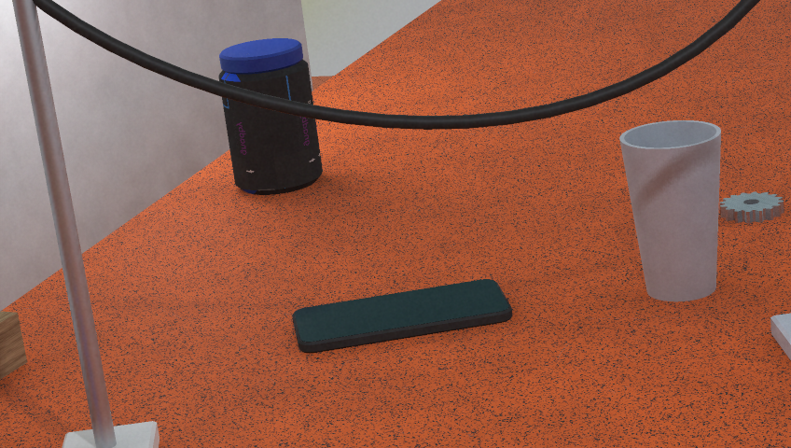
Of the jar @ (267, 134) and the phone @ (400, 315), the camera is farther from the jar.
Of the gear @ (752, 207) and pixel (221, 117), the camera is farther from pixel (221, 117).
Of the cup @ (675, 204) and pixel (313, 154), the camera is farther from pixel (313, 154).
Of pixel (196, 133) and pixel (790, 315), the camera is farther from pixel (196, 133).
